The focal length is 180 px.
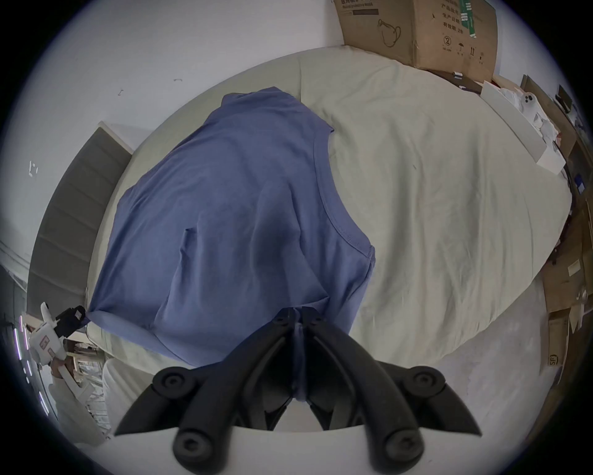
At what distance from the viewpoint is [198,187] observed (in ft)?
0.794

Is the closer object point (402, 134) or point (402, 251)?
point (402, 251)

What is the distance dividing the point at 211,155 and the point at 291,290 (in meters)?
0.261

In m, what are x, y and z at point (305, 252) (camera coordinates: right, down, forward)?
(0.009, 0.014, 0.166)

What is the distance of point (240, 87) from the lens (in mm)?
451

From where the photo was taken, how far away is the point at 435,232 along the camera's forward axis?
0.450 feet

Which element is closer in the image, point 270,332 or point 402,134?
point 270,332

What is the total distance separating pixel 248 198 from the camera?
0.667 feet

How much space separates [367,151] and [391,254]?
130mm

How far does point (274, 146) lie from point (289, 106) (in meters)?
0.116

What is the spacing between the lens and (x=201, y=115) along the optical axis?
43.4 cm

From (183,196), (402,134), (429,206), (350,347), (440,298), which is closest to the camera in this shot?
(350,347)

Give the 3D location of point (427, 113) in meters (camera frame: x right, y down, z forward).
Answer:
(0.227, -0.215, 0.195)

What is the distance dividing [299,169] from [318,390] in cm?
20.8

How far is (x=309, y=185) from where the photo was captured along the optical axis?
18.9 centimetres

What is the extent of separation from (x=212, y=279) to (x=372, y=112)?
0.332 metres

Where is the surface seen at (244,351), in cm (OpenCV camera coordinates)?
(-2.2, 4.9, 6.3)

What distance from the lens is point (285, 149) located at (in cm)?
21.6

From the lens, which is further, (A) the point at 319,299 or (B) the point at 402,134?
(B) the point at 402,134

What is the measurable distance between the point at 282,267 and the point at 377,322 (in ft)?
0.331

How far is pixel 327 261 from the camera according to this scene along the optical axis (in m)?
0.157

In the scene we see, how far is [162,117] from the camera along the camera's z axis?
701 mm

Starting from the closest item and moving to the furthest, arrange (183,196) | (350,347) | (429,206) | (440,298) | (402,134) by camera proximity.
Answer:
1. (350,347)
2. (440,298)
3. (429,206)
4. (402,134)
5. (183,196)
